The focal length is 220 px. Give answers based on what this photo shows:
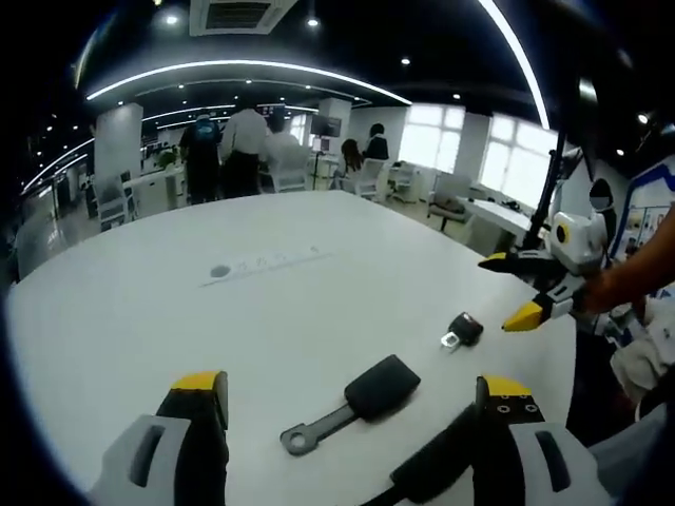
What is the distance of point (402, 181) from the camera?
458.6 cm

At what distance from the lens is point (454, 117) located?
12.715ft

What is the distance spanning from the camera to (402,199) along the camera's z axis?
182.56 inches

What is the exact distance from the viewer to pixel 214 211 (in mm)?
680

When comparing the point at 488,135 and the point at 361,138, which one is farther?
the point at 361,138

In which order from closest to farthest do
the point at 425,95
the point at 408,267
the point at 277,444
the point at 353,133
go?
the point at 277,444, the point at 408,267, the point at 425,95, the point at 353,133

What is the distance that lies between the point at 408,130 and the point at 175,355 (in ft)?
20.692

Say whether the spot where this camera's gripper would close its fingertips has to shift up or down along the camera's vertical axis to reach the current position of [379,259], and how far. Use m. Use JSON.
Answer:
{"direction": "up", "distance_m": 0.089}

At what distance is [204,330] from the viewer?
258mm

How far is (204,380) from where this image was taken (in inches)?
3.24

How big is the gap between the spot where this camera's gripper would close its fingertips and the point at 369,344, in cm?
17.9

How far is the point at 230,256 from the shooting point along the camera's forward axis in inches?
17.02

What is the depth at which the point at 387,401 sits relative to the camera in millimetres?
194

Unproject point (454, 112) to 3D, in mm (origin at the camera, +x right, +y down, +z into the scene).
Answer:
(2535, -3794, 3824)

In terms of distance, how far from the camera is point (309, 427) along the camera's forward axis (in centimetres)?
17.7

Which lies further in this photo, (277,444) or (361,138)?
(361,138)

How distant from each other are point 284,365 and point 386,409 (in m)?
0.127

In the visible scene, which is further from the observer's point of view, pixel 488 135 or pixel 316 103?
pixel 316 103

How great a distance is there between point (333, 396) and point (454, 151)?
18.154 feet

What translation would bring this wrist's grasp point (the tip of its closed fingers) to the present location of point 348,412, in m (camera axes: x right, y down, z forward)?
(-0.001, 0.083, 0.081)

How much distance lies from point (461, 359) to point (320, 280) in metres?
0.271

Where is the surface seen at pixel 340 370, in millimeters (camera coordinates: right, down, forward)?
(-7, 115, 248)

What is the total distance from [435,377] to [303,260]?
33.1cm

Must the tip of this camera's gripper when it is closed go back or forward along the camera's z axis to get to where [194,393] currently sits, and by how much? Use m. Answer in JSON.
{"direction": "back", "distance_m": 0.045}

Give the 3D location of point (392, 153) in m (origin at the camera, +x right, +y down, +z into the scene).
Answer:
(1.253, -3.229, 5.343)

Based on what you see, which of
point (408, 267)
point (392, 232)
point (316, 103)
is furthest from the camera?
point (316, 103)

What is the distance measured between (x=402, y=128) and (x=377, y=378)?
20.829 ft
